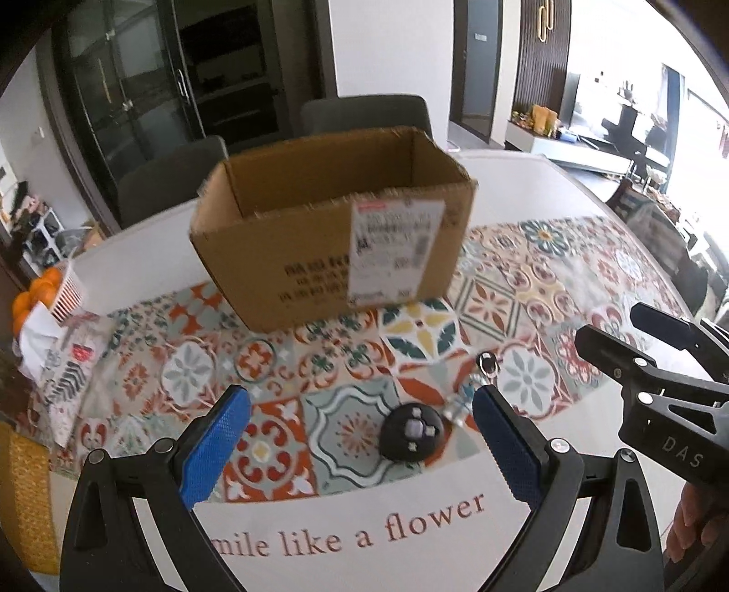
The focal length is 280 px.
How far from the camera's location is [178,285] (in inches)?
14.53

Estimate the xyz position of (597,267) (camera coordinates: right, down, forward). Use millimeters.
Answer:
(398, -71, 343)

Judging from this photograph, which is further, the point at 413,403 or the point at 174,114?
the point at 174,114

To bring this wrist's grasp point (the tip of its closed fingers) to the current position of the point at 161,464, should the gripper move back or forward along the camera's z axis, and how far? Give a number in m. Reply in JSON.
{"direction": "back", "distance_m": 0.075}

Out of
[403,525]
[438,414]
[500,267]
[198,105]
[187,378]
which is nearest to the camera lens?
[403,525]

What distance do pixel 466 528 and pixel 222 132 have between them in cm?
357.5

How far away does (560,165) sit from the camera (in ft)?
6.473

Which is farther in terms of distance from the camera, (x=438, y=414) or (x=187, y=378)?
(x=187, y=378)

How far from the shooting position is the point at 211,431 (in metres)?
0.076

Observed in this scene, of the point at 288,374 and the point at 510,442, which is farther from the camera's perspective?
the point at 288,374

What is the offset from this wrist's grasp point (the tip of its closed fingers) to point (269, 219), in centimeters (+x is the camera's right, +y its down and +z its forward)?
(-6.7, -10.0, 5.8)

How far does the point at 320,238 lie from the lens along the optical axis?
214 millimetres

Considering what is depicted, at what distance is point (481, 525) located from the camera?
0.577 feet

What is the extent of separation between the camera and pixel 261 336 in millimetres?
307

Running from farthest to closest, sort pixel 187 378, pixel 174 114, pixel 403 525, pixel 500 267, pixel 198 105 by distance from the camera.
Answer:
pixel 198 105
pixel 174 114
pixel 500 267
pixel 187 378
pixel 403 525

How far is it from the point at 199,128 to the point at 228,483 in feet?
5.153

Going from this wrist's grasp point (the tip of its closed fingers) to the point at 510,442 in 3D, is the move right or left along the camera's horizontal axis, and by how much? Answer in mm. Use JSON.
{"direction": "right", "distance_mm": 49}

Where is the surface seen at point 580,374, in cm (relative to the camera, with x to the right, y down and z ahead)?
(25.7, 7.6, 24.8)

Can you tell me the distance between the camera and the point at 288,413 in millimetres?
253

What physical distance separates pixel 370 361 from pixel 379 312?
0.061 metres

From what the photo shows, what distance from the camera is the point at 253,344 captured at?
300 mm

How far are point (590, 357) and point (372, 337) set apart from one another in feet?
0.717

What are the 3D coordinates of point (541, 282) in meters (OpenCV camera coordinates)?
(0.249, -0.038, 0.330)

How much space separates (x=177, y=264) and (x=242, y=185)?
210 millimetres

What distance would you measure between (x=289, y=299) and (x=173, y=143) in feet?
5.083

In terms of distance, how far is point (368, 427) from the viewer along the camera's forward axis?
0.793 ft

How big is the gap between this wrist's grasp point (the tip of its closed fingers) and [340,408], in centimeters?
13.9
